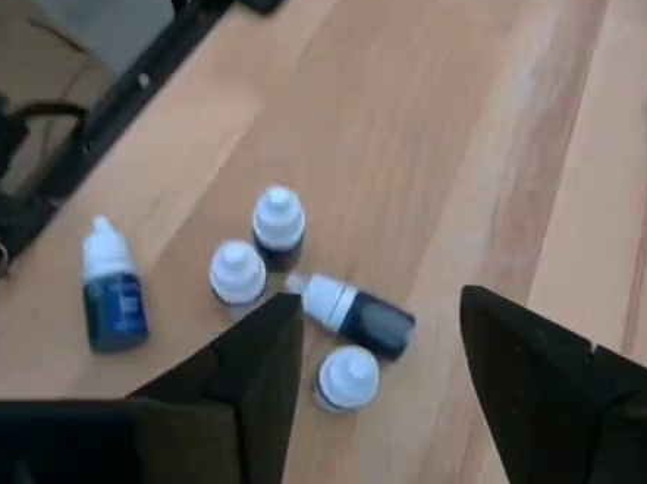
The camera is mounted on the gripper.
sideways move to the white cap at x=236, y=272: 4 centimeters to the left
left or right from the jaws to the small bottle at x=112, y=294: Left
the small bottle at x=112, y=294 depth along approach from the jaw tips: 4 centimeters
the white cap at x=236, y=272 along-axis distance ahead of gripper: 3 centimeters
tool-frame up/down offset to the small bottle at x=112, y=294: 2 centimeters down
